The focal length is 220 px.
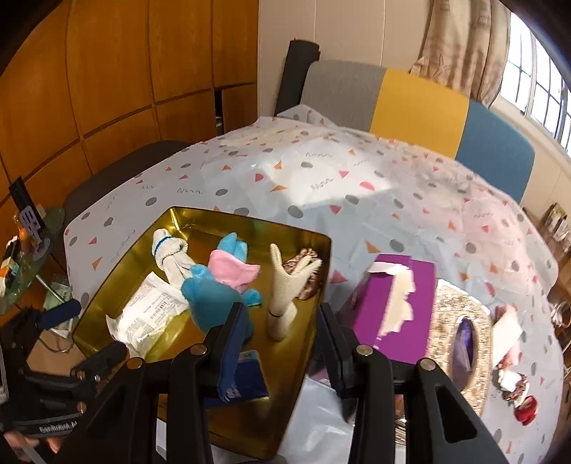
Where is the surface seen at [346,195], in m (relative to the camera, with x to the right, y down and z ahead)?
(0.146, -0.118, 0.458)

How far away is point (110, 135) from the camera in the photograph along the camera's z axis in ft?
2.123

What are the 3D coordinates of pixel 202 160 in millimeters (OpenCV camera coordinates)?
(-233, -266, 588)

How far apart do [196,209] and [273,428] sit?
0.332m

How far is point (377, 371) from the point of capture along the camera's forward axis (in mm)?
60

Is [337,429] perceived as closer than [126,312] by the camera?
Yes

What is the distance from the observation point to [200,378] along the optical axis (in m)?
0.065

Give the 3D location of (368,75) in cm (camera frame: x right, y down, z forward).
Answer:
(38.1, -74.9, 66.6)

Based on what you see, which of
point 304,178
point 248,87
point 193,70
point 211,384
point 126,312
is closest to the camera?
point 211,384

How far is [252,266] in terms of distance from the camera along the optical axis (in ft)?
0.943

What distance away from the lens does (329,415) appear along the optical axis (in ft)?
0.611

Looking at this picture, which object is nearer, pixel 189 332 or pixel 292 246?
pixel 189 332

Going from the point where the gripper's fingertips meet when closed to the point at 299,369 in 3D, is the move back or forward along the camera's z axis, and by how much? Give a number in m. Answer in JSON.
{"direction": "forward", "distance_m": 0.086}

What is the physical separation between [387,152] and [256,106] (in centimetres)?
108.3

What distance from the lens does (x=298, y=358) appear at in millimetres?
232

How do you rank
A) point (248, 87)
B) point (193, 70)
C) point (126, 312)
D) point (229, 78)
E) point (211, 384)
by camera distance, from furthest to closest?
point (248, 87) → point (229, 78) → point (193, 70) → point (126, 312) → point (211, 384)

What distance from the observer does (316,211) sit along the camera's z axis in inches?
16.36

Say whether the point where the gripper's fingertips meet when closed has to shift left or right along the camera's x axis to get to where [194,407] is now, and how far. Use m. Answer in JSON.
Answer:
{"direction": "left", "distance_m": 0.027}

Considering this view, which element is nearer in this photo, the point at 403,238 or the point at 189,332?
the point at 189,332

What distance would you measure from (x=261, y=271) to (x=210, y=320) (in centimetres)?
13.0

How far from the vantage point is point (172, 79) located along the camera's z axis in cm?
74.3

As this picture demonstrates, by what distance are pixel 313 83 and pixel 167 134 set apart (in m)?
0.774

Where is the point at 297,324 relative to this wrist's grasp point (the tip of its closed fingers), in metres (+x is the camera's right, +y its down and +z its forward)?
(0.020, 0.058, 0.133)

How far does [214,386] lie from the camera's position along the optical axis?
2.45 inches

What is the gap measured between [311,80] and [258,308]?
1069mm

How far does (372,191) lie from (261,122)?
2.174 ft

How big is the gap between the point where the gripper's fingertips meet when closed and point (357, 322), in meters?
0.059
